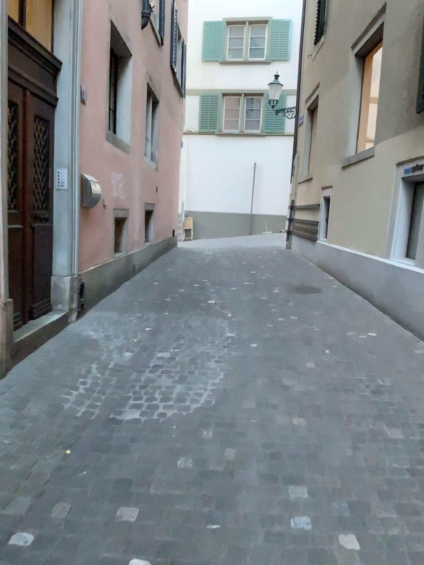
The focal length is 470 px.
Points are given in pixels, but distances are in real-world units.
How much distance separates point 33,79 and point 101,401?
2.58 m

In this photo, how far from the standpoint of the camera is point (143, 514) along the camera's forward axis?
6.76 feet

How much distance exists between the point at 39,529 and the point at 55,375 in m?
1.54

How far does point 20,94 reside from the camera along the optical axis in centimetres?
347

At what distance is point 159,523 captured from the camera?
6.58ft

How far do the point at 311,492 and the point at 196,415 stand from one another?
94 centimetres

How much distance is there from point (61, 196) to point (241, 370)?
2.39 meters

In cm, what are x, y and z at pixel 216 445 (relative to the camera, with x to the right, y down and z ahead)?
(3, 94, 262)

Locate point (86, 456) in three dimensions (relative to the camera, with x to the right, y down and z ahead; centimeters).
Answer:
(-66, 95, 248)

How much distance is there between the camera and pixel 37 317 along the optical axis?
13.0 feet

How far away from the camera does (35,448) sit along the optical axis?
2.52m

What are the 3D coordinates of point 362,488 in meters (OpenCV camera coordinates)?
(0.73, 1.02, 2.28)

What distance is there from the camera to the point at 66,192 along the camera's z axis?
4.61 m

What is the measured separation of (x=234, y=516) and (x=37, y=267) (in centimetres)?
272

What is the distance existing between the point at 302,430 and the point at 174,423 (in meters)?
0.77

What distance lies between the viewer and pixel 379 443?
268 cm

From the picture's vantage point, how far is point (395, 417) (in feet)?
9.91

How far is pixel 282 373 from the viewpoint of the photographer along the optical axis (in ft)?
12.1
